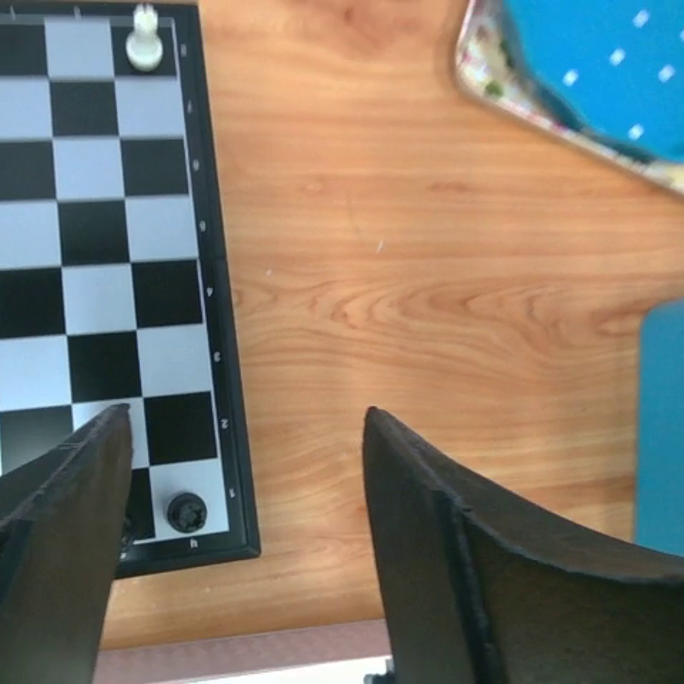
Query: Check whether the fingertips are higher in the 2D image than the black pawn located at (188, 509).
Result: yes
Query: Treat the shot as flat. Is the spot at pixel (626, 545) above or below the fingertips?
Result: below
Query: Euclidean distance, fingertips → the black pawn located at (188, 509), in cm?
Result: 13.8 centimetres
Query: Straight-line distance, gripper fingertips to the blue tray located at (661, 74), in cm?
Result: 38.4 centimetres
